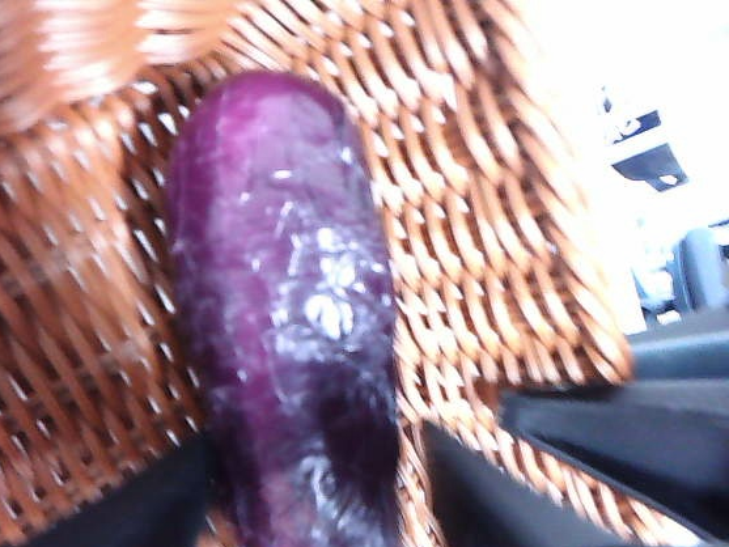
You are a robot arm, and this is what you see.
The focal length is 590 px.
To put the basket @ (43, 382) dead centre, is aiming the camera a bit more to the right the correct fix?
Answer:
no
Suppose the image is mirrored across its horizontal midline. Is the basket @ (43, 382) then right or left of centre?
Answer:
left
